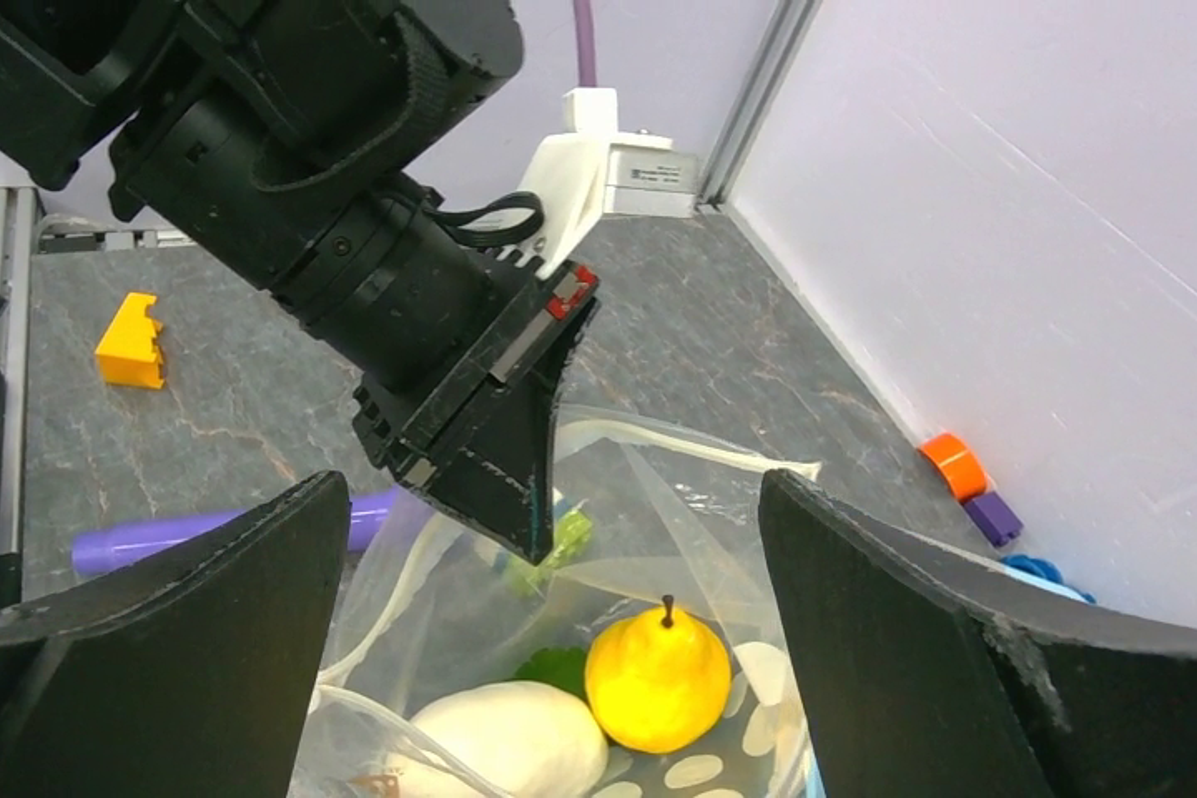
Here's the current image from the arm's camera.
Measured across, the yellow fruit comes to 0.076 meters.
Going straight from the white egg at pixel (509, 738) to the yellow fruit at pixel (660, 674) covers 0.083 meters.
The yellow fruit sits 0.359 meters from the camera.
